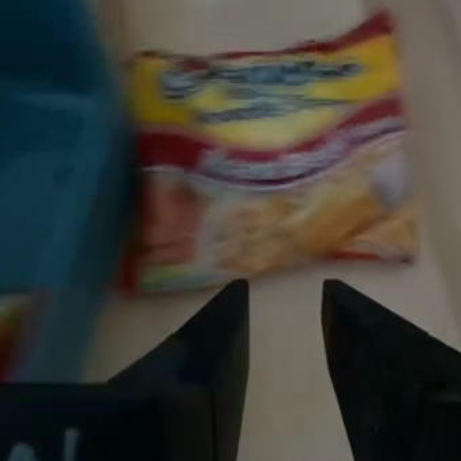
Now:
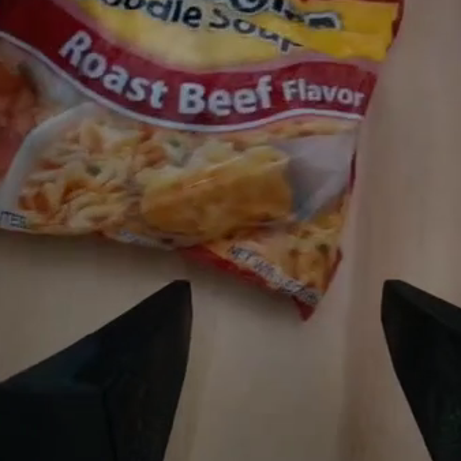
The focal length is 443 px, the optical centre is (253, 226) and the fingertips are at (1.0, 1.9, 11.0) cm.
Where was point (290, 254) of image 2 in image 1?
[388, 234]
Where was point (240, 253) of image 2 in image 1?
[358, 244]
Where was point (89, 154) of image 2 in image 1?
[245, 222]
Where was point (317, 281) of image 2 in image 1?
[410, 244]
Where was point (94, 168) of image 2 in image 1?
[252, 229]
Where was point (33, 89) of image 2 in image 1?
[193, 195]
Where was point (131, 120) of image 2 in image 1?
[263, 192]
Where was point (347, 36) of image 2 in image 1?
[369, 76]
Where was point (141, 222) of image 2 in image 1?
[294, 250]
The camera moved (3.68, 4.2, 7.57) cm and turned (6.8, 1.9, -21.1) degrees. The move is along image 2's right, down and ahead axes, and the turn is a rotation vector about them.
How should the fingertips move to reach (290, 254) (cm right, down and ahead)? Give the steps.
In image 1: (388, 234)
Lens distortion: small
Corrected for the turn = (388, 234) rotated by (-6.8, -1.9, 21.1) degrees = (353, 331)
Disparity in y = 331 - 254 = 77 px
Pixels from centre = 331 - 226 = 105 px
Depth = (focal length × move down - pixels from centre × move ahead) / disparity = (443 × 4.2 - 105 × 7.57) / 77 = (1860.6 - 794.85) / 77 = 1065.75 / 77 = 13.8 cm
Right of the camera = (x - centre x) × depth / focal length = (290 - 253) × 13.8 / 443 = 1.2 cm
Down from the camera = (y - centre y) × depth / focal length = (254 - 226) × 13.8 / 443 = 0.9 cm
Offset = (right, down, depth) - fingertips = (1.2, 0.9, 13.8) - (1.0, 1.9, 11.0) = (0.2, -1.0, 2.8) cm
Between the fingers? no
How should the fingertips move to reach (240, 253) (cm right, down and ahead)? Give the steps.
In image 1: (358, 244)
Lens distortion: small
Corrected for the turn = (358, 244) rotated by (-6.8, -1.9, 21.1) degrees = (321, 330)
Disparity in x = 321 - 240 = 81 px
Pixels from centre = 321 - 253 = 68 px
Depth = (focal length × move right - pixels from centre × move ahead) / disparity = (443 × 3.68 - 68 × 7.57) / 81 = (1630.24 - 514.76) / 81 = 1115.48 / 81 = 13.8 cm
Right of the camera = (x - centre x) × depth / focal length = (240 - 253) × 13.8 / 443 = -0.4 cm
Down from the camera = (y - centre y) × depth / focal length = (253 - 226) × 13.8 / 443 = 0.8 cm
Offset = (right, down, depth) - fingertips = (-0.4, 0.8, 13.8) - (1.0, 1.9, 11.0) = (-1.4, -1.1, 2.8) cm
Between the fingers? no
